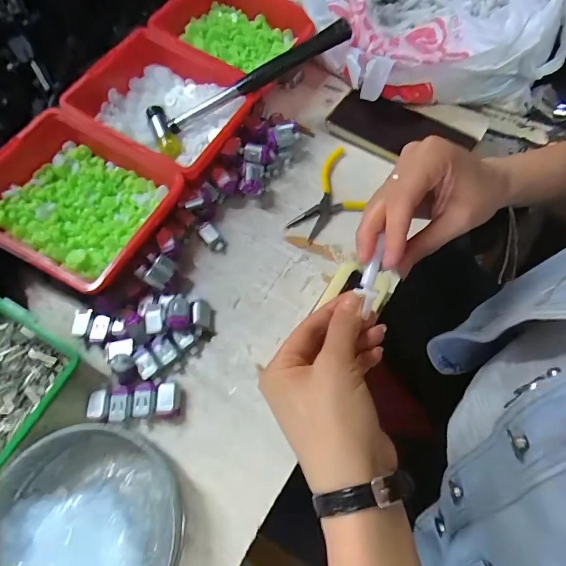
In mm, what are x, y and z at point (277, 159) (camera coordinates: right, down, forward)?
(-6, -141, 420)

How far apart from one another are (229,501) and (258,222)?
0.856ft

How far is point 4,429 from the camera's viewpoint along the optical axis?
289 millimetres

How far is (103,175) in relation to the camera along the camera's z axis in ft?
1.267

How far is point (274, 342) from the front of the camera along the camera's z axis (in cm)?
33.9

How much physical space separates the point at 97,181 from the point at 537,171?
0.406 m

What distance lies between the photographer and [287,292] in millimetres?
359

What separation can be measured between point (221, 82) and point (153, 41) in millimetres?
87

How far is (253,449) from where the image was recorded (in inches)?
11.79

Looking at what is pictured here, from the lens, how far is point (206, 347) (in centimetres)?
33.9

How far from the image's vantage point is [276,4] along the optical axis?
1.459 ft

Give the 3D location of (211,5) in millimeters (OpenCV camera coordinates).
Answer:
(-95, -366, 485)

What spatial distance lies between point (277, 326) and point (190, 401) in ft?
0.331

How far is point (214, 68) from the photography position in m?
0.412

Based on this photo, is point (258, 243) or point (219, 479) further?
point (258, 243)

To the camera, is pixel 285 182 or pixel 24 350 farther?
pixel 285 182

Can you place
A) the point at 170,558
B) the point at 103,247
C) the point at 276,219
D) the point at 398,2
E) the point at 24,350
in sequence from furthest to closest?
the point at 398,2
the point at 276,219
the point at 103,247
the point at 24,350
the point at 170,558

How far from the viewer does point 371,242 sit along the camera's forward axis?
249 mm

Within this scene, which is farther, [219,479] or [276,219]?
[276,219]

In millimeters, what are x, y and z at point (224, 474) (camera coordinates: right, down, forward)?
(-47, 155, 296)

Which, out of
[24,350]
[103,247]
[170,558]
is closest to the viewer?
[170,558]

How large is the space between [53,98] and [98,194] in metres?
0.188

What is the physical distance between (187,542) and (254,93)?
1.406ft
